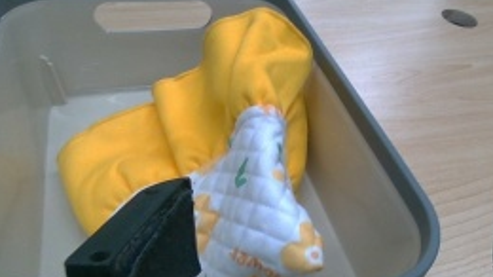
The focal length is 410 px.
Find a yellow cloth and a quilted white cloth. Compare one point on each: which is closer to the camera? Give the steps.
Yellow cloth: pixel (162, 139), depth ≈ 25.8 cm
Quilted white cloth: pixel (260, 245), depth ≈ 17.8 cm
Compare the depths: 17.8 < 25.8
Closer to the camera: quilted white cloth
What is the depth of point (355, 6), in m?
0.522
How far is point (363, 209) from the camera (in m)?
0.233
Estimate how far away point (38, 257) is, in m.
0.233
